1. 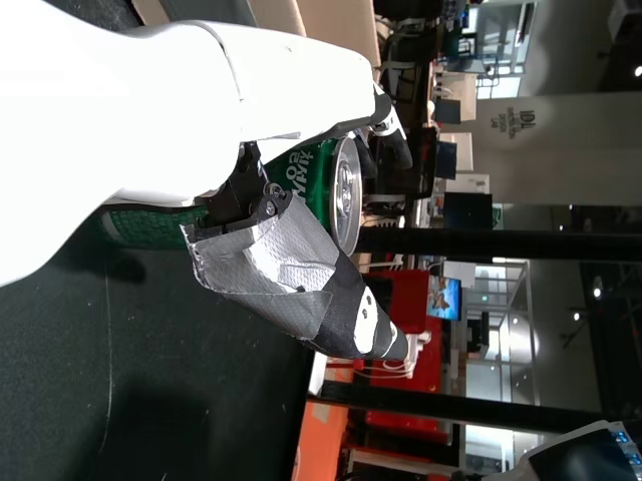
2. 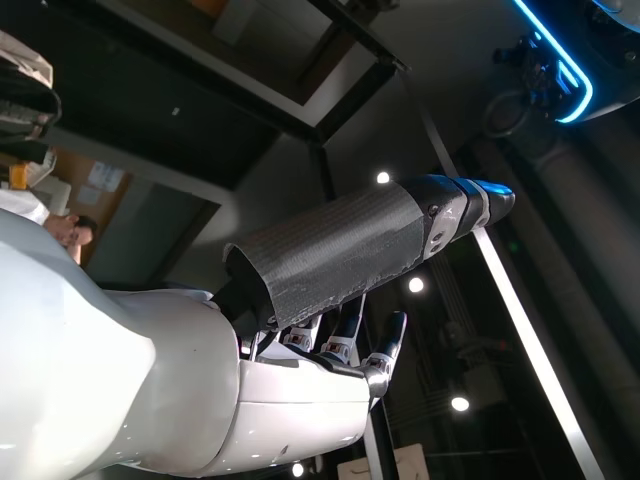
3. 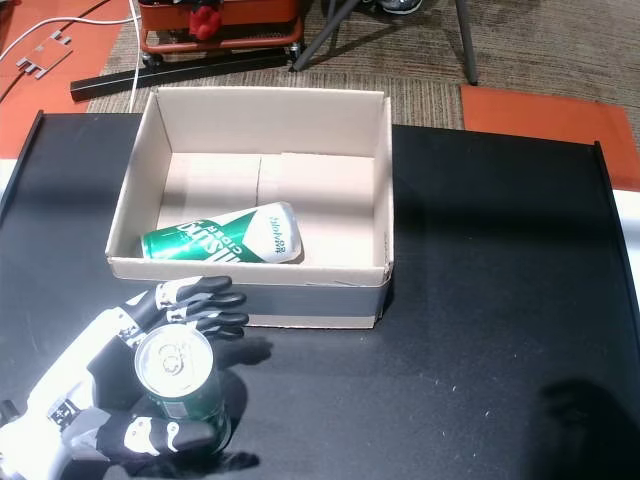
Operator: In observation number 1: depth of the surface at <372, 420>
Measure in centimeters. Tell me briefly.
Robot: Depth: 394 cm.
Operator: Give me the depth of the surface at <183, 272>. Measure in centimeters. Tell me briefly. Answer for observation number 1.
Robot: 26 cm or so.
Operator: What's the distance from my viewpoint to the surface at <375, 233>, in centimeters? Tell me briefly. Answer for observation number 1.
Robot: Maybe 69 cm.
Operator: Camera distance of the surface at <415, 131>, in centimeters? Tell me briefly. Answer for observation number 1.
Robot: Roughly 250 cm from the viewpoint.
